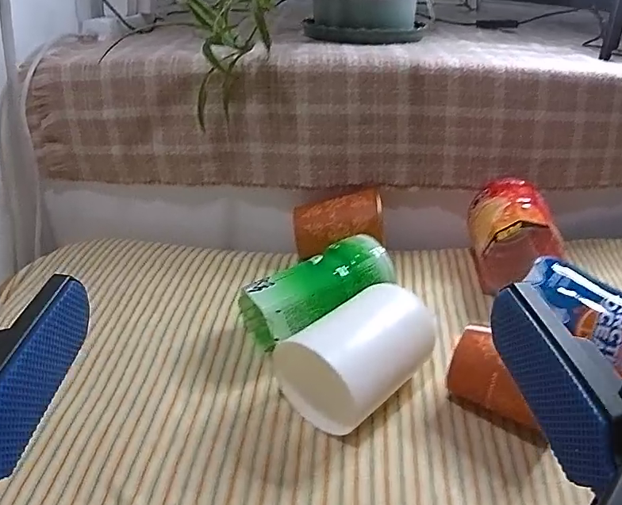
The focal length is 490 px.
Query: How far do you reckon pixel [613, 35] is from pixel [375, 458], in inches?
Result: Close to 20 in.
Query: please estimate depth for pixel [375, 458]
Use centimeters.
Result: 29 cm or so.
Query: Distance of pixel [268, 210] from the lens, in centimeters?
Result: That's 50 cm.
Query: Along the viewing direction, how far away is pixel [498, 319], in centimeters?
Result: Approximately 11 cm.
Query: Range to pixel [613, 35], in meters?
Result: Estimated at 0.45 m.
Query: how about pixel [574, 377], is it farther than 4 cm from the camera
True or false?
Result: true
